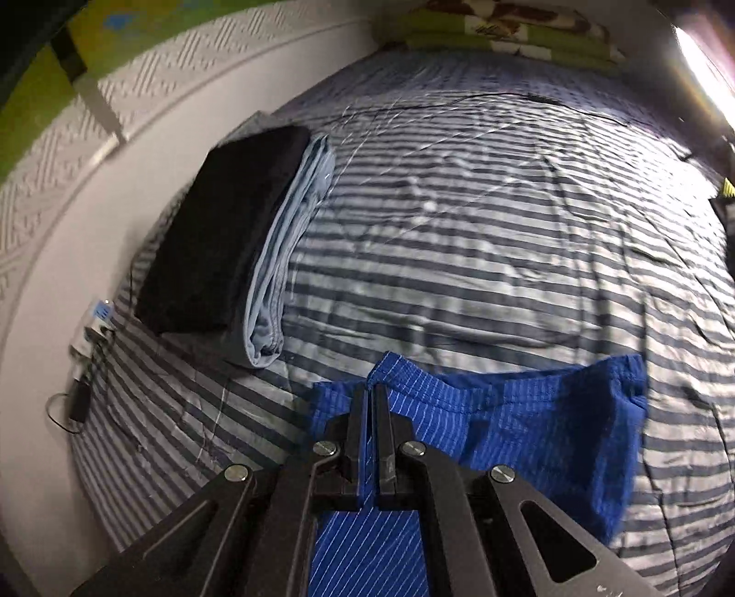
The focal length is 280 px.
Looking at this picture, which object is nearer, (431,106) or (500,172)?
(500,172)

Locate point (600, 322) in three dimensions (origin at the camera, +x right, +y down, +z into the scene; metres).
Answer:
(0.179, 0.003, 0.164)

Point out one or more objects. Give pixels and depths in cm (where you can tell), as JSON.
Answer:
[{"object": "striped bedspread", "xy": [482, 239], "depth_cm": 22.8}, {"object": "thin black cable", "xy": [505, 93]}, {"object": "blue pinstriped garment", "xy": [542, 413], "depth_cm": 14.1}]

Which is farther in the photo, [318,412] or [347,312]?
[347,312]

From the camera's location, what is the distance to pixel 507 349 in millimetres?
181

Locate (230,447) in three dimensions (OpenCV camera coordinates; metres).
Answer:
(-0.116, 0.109, 0.200)

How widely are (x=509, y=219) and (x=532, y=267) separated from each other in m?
0.057

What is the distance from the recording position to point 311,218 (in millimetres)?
301

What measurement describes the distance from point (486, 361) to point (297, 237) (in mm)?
215

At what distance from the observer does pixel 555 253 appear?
0.662 feet

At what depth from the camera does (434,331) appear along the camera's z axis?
0.664 feet

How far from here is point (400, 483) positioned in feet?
0.220

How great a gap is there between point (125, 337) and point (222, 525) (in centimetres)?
44.0

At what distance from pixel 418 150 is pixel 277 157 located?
0.180 meters

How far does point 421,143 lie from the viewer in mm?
327

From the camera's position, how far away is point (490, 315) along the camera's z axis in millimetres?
195

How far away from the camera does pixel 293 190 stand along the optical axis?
26.0 centimetres

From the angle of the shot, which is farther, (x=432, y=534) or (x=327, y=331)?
(x=327, y=331)
